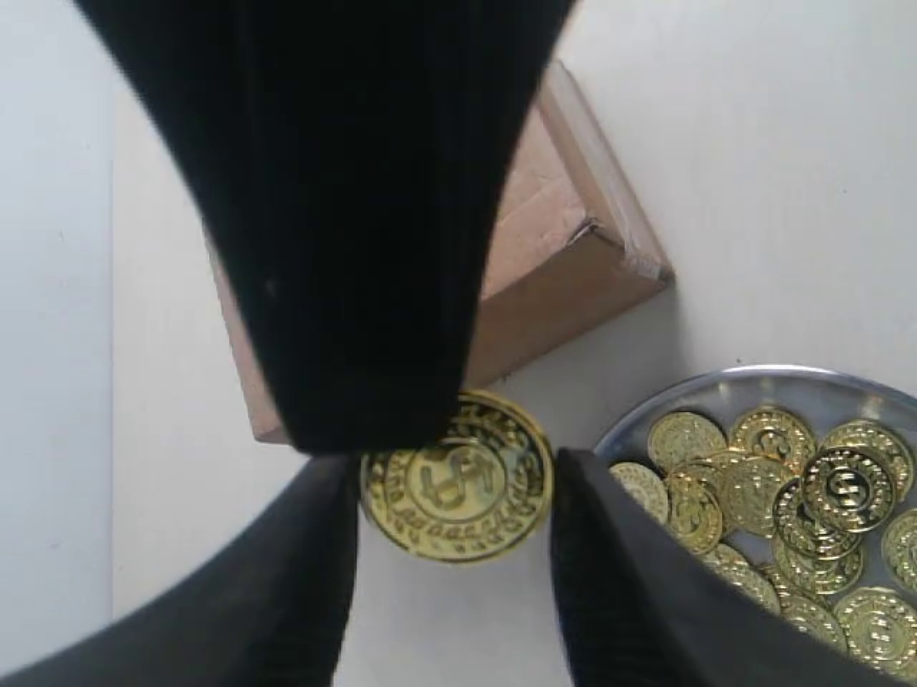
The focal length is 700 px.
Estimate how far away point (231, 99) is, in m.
0.06
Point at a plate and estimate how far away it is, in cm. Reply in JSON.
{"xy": [826, 397], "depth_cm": 29.4}
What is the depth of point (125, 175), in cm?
64.2
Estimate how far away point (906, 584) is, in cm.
27.3
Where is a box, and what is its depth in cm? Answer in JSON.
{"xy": [575, 258], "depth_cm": 26.8}
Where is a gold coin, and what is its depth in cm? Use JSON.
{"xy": [460, 500], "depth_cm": 12.0}
